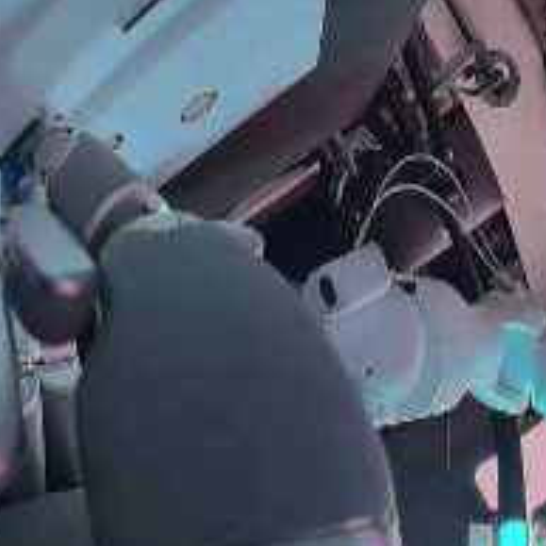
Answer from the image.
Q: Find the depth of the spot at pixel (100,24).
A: 79 millimetres.
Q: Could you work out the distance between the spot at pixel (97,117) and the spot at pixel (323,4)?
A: 136 millimetres.
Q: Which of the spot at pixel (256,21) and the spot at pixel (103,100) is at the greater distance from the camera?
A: The spot at pixel (256,21).
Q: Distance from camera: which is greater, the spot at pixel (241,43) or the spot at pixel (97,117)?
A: The spot at pixel (241,43).
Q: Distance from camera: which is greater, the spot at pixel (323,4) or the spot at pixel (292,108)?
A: The spot at pixel (292,108).
